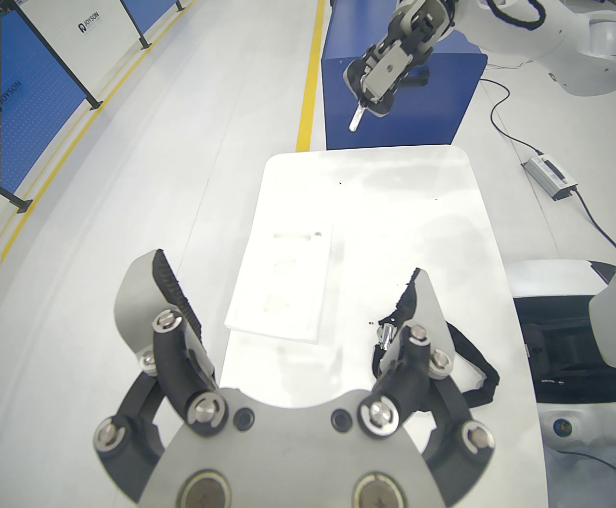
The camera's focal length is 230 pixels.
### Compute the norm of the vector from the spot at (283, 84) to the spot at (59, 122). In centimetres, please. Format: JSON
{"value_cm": 237.5}

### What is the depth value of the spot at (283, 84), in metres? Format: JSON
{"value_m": 2.022}

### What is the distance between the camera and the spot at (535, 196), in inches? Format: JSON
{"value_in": 46.3}

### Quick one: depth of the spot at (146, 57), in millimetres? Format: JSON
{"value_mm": 2948}

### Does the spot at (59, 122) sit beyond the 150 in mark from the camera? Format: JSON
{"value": false}

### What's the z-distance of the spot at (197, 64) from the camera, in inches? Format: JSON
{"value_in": 98.7}

